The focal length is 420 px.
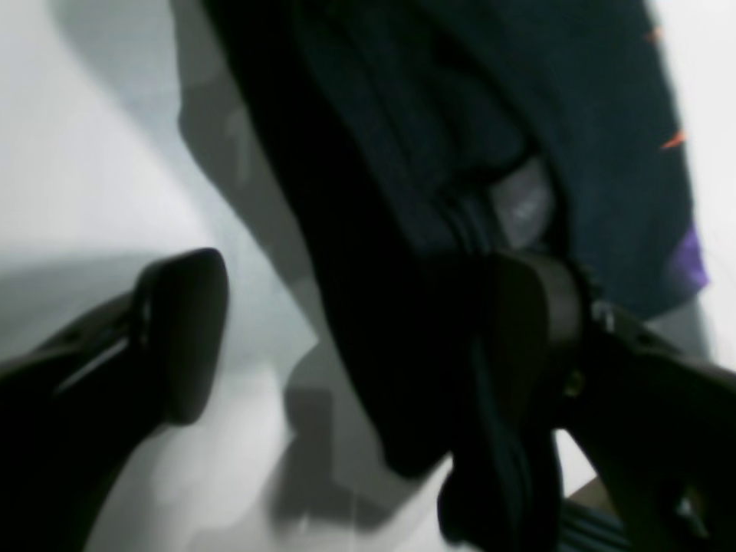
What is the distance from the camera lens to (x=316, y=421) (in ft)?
0.445

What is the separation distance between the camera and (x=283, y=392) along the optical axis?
131mm

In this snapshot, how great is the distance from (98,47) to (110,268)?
62 mm

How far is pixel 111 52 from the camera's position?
0.380 feet

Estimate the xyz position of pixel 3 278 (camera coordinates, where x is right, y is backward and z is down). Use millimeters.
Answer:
(-88, -98, 1)

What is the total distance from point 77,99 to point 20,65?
0.014 meters

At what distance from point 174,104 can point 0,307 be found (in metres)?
0.071

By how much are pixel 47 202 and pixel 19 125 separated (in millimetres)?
20

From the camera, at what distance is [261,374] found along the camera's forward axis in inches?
5.04

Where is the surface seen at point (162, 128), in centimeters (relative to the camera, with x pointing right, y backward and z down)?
(-6.0, -12.1, -4.3)

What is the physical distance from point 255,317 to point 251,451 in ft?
0.132

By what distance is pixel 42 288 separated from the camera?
10.2cm

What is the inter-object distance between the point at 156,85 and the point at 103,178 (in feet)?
0.106

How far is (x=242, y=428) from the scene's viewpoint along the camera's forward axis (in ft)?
0.404

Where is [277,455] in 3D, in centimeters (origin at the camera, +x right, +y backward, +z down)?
(-2.8, -12.8, 5.6)

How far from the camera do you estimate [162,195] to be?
119mm

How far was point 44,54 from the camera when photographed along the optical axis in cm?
10.8

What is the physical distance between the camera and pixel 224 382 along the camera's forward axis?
121 mm
